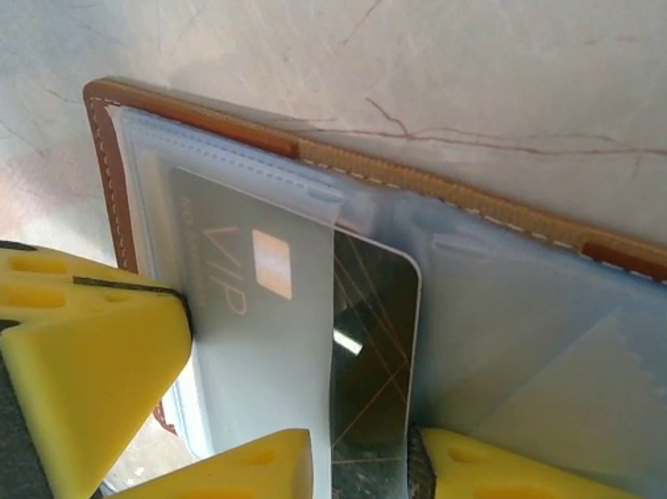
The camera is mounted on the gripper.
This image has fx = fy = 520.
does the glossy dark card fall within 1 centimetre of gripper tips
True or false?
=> False.
